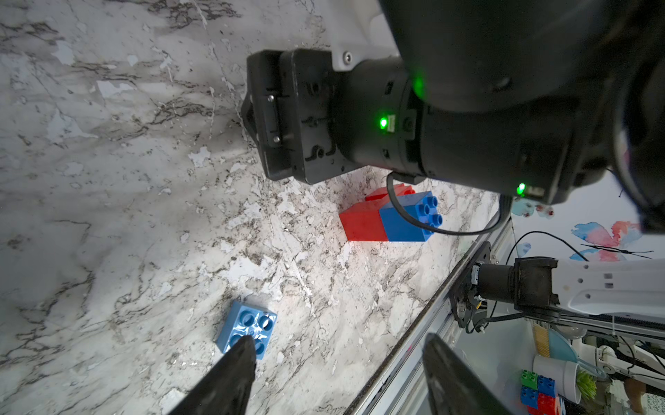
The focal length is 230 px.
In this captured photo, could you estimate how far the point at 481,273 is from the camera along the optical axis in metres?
0.430

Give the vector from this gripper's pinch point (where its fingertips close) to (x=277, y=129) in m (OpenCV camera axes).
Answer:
(-0.031, -0.093, 0.033)

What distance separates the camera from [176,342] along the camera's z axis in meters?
0.163

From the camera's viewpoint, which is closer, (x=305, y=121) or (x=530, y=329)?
(x=305, y=121)

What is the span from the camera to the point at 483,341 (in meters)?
0.482

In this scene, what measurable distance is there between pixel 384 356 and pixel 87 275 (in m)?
0.300

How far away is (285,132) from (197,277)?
0.403ft

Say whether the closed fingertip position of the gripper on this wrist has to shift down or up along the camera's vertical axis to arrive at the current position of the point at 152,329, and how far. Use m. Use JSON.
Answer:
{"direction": "down", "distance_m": 0.023}

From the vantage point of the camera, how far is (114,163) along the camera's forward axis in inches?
5.81

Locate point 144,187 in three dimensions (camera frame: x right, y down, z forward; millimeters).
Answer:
(-128, -15, 156)

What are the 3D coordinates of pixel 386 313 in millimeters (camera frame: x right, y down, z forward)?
(68, 126, 306)

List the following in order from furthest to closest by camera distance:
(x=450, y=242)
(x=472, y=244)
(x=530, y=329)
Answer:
(x=530, y=329) → (x=472, y=244) → (x=450, y=242)

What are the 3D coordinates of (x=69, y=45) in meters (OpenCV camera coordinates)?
(-0.158, -0.093, 0.138)

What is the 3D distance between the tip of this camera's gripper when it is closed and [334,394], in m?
0.200

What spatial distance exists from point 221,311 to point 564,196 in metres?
0.213

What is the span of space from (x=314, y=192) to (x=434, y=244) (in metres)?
0.252

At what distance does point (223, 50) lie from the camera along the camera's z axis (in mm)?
190

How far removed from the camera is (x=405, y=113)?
0.382ft

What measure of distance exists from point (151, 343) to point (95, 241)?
0.070 m

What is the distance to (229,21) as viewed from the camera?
0.636 ft

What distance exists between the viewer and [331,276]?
9.90 inches

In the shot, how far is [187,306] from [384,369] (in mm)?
245

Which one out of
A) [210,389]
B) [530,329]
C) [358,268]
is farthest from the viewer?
[530,329]

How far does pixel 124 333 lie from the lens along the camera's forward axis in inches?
5.76

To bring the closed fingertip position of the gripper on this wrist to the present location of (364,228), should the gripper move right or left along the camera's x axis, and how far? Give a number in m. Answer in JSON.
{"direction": "right", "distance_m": 0.030}

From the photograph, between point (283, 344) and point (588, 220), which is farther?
point (588, 220)

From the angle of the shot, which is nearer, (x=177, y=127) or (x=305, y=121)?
(x=305, y=121)
